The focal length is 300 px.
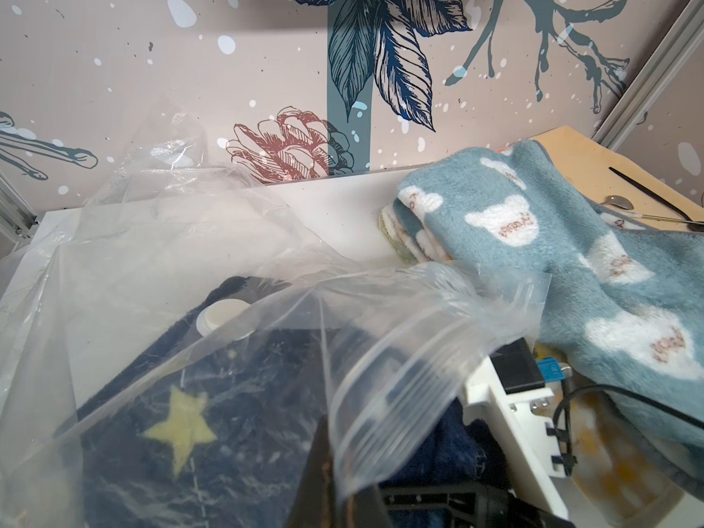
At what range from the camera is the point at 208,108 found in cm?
46.2

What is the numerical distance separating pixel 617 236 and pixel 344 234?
327mm

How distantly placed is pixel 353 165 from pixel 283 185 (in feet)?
0.51

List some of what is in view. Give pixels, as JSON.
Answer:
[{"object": "bag", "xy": [393, 366]}]

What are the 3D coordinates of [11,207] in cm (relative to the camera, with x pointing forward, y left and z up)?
(45.0, 56.4, 8.7)

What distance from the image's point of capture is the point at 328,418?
0.09m

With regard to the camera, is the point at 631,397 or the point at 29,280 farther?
the point at 29,280

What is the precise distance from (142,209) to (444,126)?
588mm

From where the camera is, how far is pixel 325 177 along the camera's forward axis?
1.999 ft

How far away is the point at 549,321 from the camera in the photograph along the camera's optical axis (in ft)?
0.93

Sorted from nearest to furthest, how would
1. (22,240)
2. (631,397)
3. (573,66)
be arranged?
(631,397) → (22,240) → (573,66)

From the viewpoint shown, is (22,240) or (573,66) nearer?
(22,240)

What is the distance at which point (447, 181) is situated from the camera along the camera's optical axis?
348mm

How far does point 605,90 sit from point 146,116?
917mm

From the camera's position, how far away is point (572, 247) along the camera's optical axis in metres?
0.31

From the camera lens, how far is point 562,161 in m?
0.63

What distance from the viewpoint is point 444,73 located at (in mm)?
544

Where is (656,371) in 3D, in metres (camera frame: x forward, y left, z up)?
(0.247, -0.236, -0.078)
